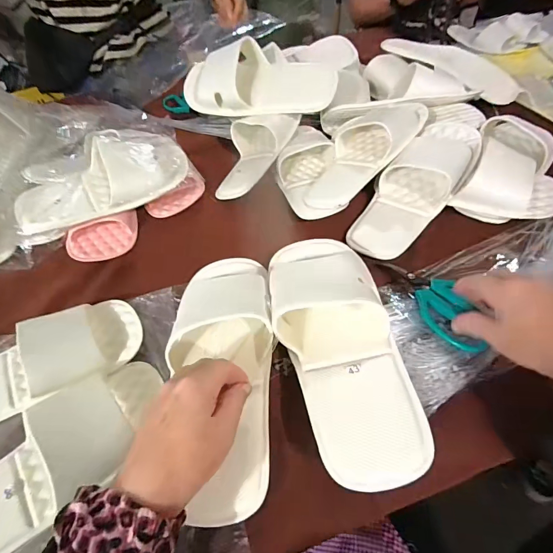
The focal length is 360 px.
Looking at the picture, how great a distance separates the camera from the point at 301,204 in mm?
515

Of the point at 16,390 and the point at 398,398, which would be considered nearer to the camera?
the point at 398,398

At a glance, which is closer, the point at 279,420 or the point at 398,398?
the point at 398,398

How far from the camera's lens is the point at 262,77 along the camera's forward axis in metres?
0.62

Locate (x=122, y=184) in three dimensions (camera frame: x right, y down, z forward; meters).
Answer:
(-0.205, -0.123, 0.481)

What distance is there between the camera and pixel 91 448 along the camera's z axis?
1.039 feet

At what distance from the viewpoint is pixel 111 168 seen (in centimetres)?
47.6

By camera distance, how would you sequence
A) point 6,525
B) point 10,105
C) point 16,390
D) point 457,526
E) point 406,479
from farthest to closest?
point 457,526
point 10,105
point 16,390
point 6,525
point 406,479

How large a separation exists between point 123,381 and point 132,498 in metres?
0.17

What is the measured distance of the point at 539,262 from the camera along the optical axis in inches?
16.88

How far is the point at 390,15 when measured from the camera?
1.20m

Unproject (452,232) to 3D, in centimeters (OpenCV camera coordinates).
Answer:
(23.6, -5.8, 48.5)

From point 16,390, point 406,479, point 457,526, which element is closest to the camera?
point 406,479

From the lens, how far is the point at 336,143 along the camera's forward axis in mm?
550

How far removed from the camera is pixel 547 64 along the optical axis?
3.309 ft

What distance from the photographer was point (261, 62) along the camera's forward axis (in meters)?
0.62

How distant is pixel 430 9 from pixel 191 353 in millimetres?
1491

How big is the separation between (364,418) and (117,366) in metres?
0.25

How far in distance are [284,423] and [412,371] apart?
0.13 metres

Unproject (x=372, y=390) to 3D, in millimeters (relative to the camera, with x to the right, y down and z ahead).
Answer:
(84, 100, 317)

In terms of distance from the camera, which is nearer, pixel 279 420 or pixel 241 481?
pixel 241 481

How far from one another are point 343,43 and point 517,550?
926 mm

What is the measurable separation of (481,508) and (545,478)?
0.391 feet
